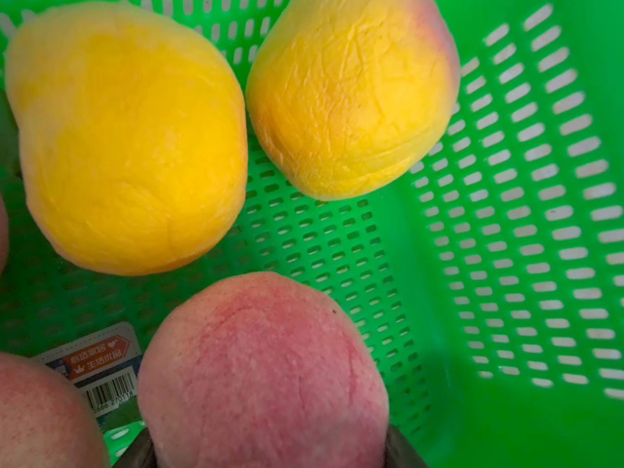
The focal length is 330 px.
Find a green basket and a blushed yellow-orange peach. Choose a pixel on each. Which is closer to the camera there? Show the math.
Green basket: at (529, 276), depth ≈ 13.8 cm
Blushed yellow-orange peach: at (354, 74), depth ≈ 10.0 cm
Depths: 10.0 < 13.8
Closer: blushed yellow-orange peach
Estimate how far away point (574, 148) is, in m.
0.116
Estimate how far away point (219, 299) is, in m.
0.090
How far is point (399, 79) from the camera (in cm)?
9.9
